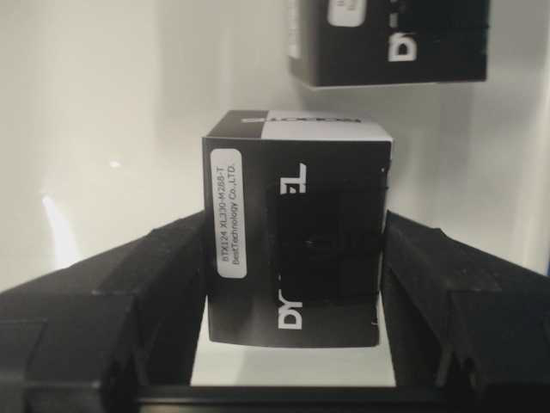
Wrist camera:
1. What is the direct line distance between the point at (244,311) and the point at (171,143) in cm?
7.3
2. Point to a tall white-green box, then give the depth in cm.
Not in view.
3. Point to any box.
(296,249)
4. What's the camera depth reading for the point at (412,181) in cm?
20.5
